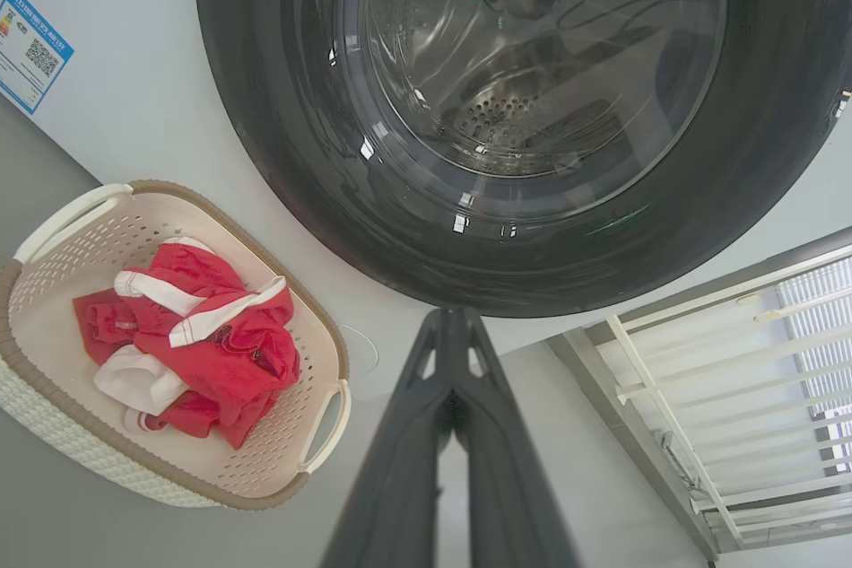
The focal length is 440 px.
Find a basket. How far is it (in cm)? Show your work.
Location: (102, 237)
Edge pixels: (27, 240), (309, 472)
Size in pixels = √((309 - 27)² + (472 - 240)²) = 365 px
Actual size ≈ 28.8 cm
Depth = focal length · actual size / size in pixels = 440 · 28.8 / 365 = 34.7 cm
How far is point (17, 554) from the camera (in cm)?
31.1
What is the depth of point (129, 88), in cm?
38.1
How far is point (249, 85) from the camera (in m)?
0.34
